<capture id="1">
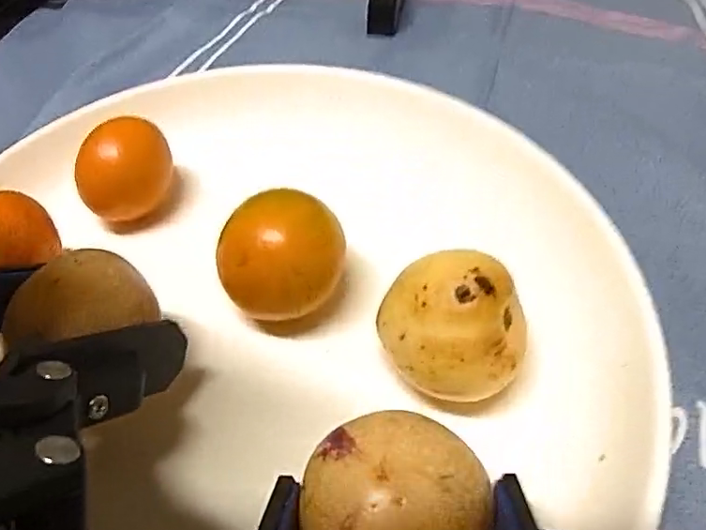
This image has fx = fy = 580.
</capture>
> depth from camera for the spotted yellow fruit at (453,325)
13.3 cm.
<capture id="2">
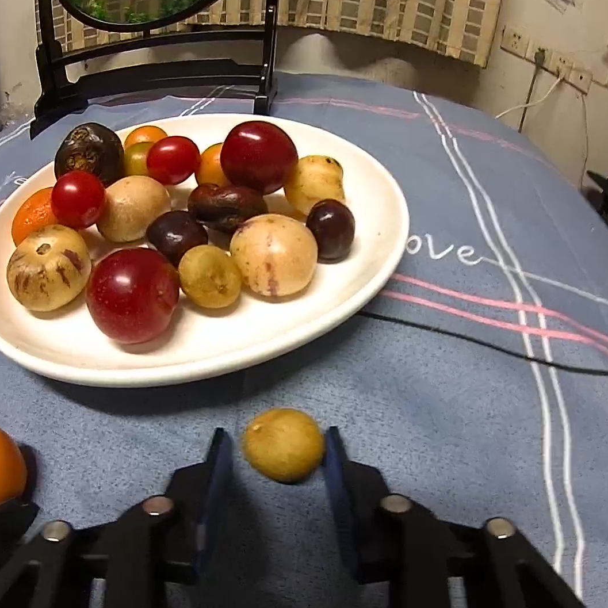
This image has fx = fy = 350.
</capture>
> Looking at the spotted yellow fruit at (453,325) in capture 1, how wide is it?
3.6 cm.
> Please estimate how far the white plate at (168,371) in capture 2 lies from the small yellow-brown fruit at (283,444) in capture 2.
4.2 cm.
